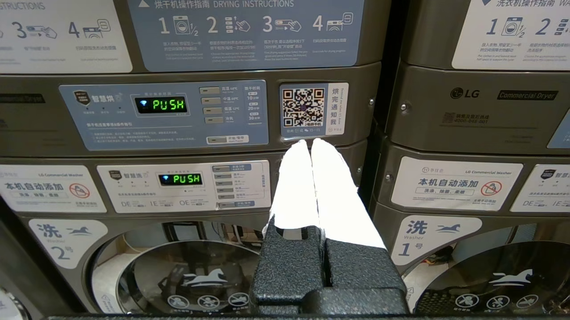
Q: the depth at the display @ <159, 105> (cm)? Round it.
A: Close to 42 cm.
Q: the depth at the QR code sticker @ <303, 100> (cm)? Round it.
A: Close to 43 cm.
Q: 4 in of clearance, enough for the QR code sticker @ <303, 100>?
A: Yes.
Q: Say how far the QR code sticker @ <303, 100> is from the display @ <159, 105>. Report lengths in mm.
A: Somewhere around 207 mm.
